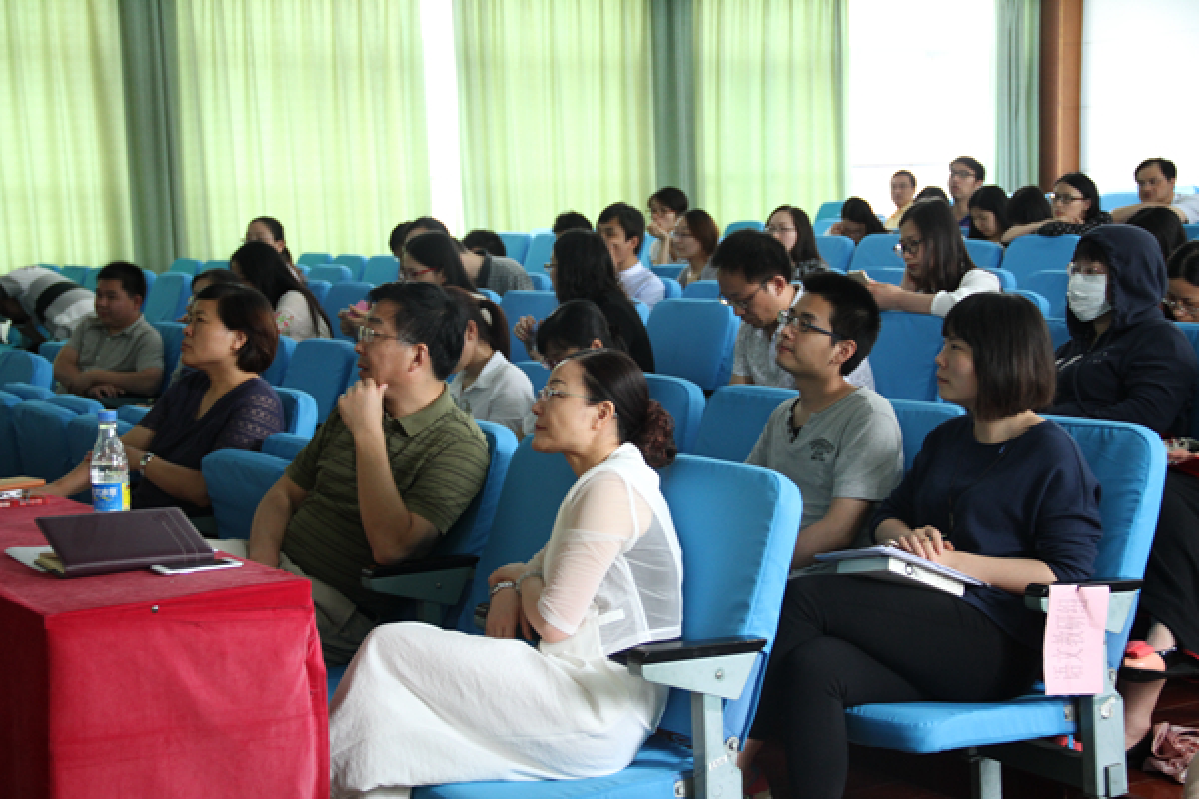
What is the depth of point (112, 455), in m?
2.54
